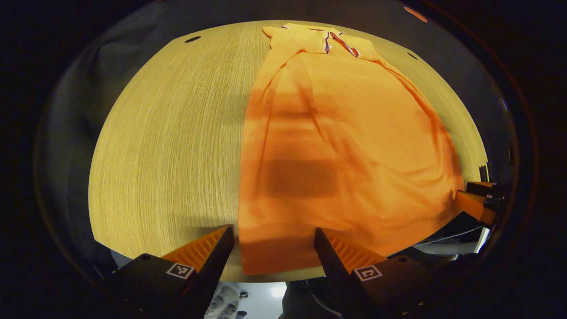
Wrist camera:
Q1. Along the viewing direction, how far away is the spot at (214,236)? Use cm.
A1. 11.5 cm

Q2. Camera distance of the orange shirt at pixel (335,149)? Use cm.
A2. 17.5 cm

Q3. Please tell me the depth of the spot at (320,108) as seen from the camera. Use cm.
A3. 19.3 cm

Q4. I need to know if the desk at pixel (165,134) is closer than 8 cm to the camera. (Y/N)
A4. N

Q5. The spot at (267,75) vs the spot at (241,231), which is nearer the lens?
A5. the spot at (241,231)

Q6. Find the depth of the spot at (194,202). Use cm.
A6. 15.1 cm

